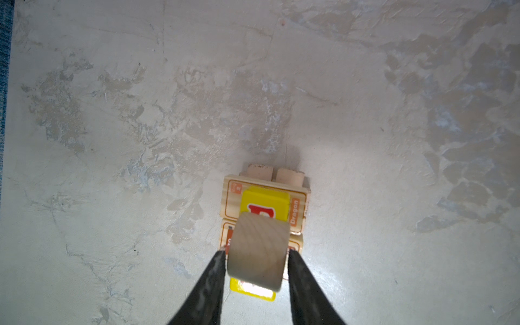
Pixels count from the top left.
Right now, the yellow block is 0.033m from the gripper tips.
